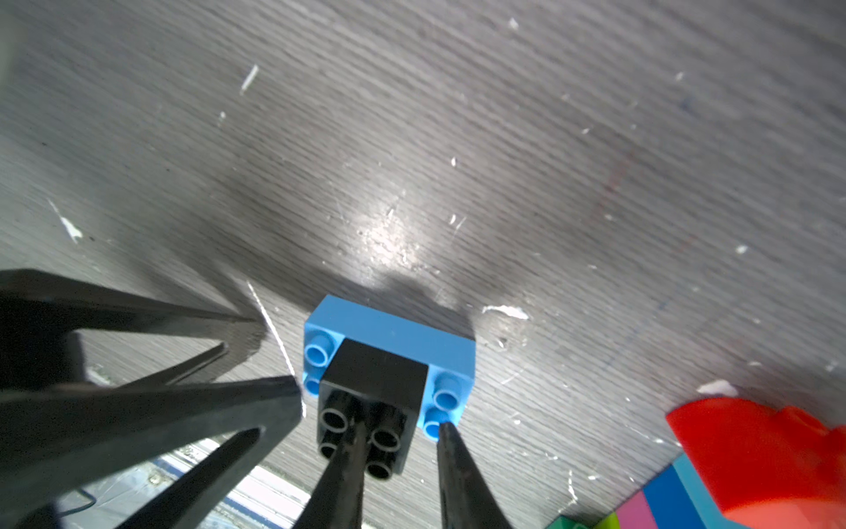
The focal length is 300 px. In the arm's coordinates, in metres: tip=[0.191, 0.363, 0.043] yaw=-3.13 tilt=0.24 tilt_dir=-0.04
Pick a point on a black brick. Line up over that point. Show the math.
Black brick: at (375, 380)
Going straight down, the gripper lands at: (410, 435)
Offset right in the image ≈ -0.012 m
Offset up in the image ≈ 0.018 m
Image right, in the arm's axes = (cos(yaw), sin(yaw)) = (cos(-3.13), sin(-3.13)) = (-1.000, -0.012)
Image up, in the arm's axes = (-sin(yaw), cos(yaw)) = (0.012, -1.000)
Move = offset right · image right + offset up · image up = -0.012 · (-1.000, -0.012) + 0.018 · (0.012, -1.000) = (0.012, -0.018) m
Target = tip + move = (0.191, 0.363) + (0.012, -0.018) = (0.203, 0.345) m
Length of the move = √(0.012² + (-0.018)²) = 0.022 m
Already lined up (within 0.02 m)? 0.022 ≥ 0.02, so no
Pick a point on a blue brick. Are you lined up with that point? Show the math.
Blue brick: at (390, 336)
Going straight down, the gripper lands at: (410, 435)
Offset right in the image ≈ -0.013 m
Offset up in the image ≈ 0.019 m
Image right, in the arm's axes = (cos(yaw), sin(yaw)) = (cos(-3.13), sin(-3.13)) = (-1.000, -0.012)
Image up, in the arm's axes = (-sin(yaw), cos(yaw)) = (0.012, -1.000)
Move = offset right · image right + offset up · image up = -0.013 · (-1.000, -0.012) + 0.019 · (0.012, -1.000) = (0.013, -0.019) m
Target = tip + move = (0.191, 0.363) + (0.013, -0.019) = (0.204, 0.344) m
Length of the move = √(0.013² + (-0.019)²) = 0.023 m
Lined up (within 0.02 m)? 0.023 ≥ 0.02, so no
